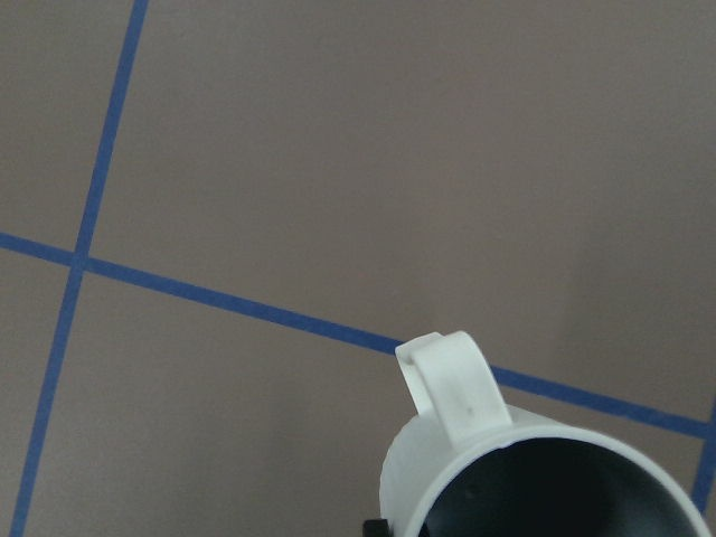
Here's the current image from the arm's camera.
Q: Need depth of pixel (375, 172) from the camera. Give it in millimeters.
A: 322
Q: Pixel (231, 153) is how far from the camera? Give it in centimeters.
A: 33.4
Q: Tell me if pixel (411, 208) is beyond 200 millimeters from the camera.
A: yes
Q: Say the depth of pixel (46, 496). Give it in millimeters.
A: 348
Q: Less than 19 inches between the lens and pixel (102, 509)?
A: yes
